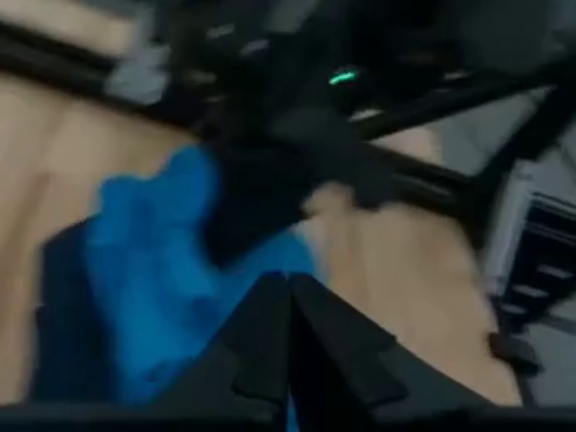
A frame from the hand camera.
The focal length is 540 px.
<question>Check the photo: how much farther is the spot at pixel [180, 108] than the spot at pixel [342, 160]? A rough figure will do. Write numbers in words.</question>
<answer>thirty-five centimetres</answer>
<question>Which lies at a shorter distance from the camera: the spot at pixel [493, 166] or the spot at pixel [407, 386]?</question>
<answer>the spot at pixel [407, 386]</answer>
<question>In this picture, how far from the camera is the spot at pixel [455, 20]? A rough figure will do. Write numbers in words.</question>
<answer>twenty-two centimetres</answer>
